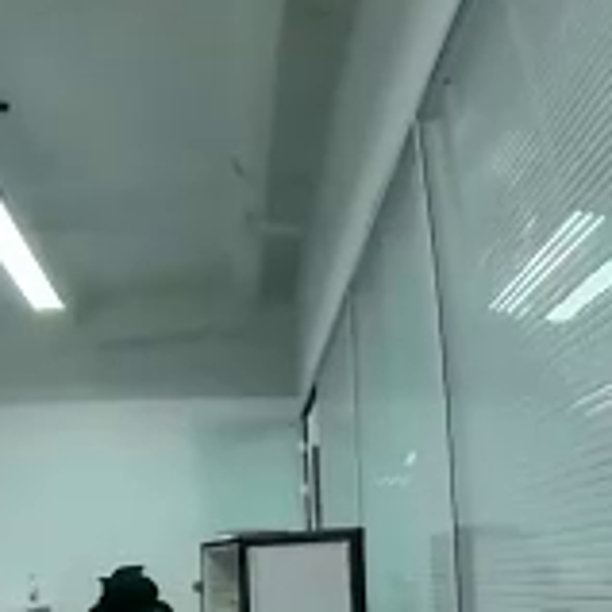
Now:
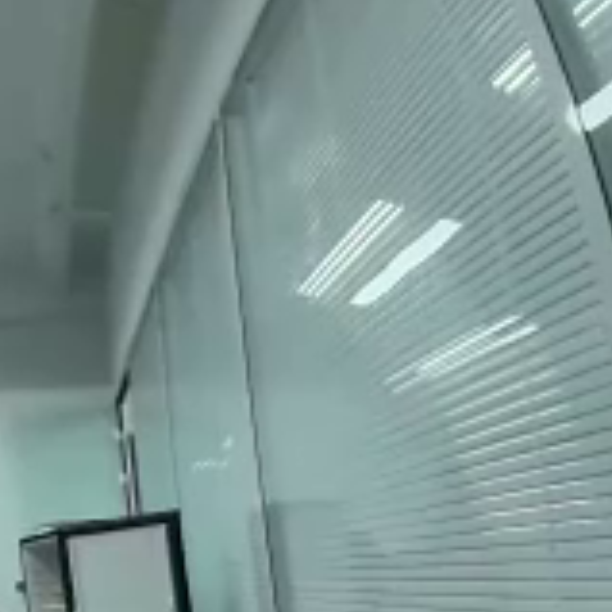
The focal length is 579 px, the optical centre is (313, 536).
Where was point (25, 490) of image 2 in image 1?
[210, 495]
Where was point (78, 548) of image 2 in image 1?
[258, 557]
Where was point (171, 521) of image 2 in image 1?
[354, 538]
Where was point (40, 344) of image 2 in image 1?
[231, 355]
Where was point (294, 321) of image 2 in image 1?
[489, 336]
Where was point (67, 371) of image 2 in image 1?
[256, 382]
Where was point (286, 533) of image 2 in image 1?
[475, 559]
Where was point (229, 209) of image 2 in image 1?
[428, 216]
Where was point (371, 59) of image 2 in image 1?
[588, 43]
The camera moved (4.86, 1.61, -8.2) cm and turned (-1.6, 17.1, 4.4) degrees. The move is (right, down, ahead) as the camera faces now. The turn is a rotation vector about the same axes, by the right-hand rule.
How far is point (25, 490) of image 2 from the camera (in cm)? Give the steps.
In image 1: (210, 495)
Lens distortion: too large to triangulate
Depth by eye: about 399.3 cm
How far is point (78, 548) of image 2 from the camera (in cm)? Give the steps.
In image 1: (258, 557)
Lens distortion: too large to triangulate
Depth by eye: about 174.5 cm
